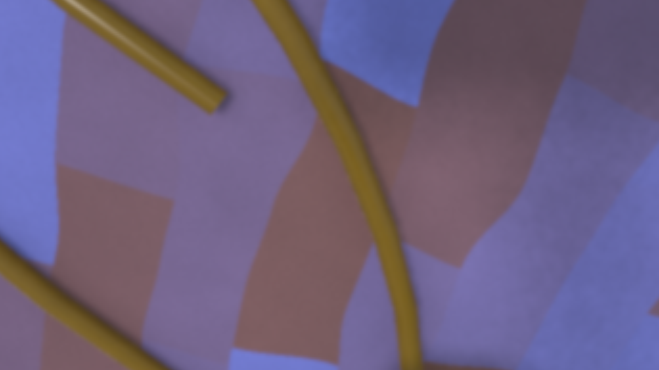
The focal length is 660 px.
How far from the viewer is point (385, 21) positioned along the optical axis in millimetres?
107

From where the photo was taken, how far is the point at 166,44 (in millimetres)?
115

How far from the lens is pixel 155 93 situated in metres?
0.119

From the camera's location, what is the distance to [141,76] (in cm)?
11.8

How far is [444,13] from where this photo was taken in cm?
10.4

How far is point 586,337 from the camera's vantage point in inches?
5.20

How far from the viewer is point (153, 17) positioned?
11.3 centimetres
